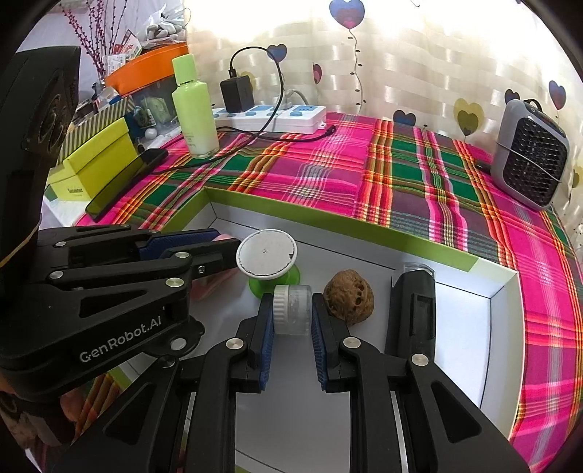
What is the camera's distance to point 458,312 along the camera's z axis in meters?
0.112

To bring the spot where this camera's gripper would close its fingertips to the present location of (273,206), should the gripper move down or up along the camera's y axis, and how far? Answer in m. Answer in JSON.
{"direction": "up", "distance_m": 0.061}

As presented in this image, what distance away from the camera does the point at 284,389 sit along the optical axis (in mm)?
101

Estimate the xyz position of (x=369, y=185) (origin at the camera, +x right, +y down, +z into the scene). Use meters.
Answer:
(0.077, -0.057, 0.202)

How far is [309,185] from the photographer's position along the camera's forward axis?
0.210m

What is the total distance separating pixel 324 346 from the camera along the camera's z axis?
7.5 cm

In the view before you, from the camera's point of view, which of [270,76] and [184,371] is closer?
[184,371]

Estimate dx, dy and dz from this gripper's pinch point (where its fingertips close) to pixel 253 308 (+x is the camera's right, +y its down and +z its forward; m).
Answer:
(-0.024, 0.004, 0.005)

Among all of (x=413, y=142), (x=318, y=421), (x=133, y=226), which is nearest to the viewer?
(x=318, y=421)

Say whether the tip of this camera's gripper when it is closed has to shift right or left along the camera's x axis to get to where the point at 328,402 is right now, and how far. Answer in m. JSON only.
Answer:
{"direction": "right", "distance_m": 0.019}

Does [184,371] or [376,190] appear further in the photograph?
[376,190]

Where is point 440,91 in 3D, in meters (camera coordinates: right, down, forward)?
(0.275, -0.279, 0.266)

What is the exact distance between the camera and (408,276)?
113 mm

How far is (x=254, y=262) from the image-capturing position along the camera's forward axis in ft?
0.385

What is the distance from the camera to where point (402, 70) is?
0.877ft

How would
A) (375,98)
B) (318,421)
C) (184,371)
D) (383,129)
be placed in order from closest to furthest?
1. (184,371)
2. (318,421)
3. (383,129)
4. (375,98)

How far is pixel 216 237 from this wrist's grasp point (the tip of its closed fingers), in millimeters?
68

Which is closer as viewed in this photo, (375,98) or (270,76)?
(375,98)

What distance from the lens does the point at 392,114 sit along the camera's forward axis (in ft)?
1.085

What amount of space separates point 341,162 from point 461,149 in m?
0.230

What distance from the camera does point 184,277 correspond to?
0.284 ft

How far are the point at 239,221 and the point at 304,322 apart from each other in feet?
0.339

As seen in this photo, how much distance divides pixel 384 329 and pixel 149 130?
0.587m

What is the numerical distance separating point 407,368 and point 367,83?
1.425 ft

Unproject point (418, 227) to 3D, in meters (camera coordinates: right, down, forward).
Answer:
(0.106, -0.014, 0.163)

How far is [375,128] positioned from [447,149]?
122mm

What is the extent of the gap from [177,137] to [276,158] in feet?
0.921
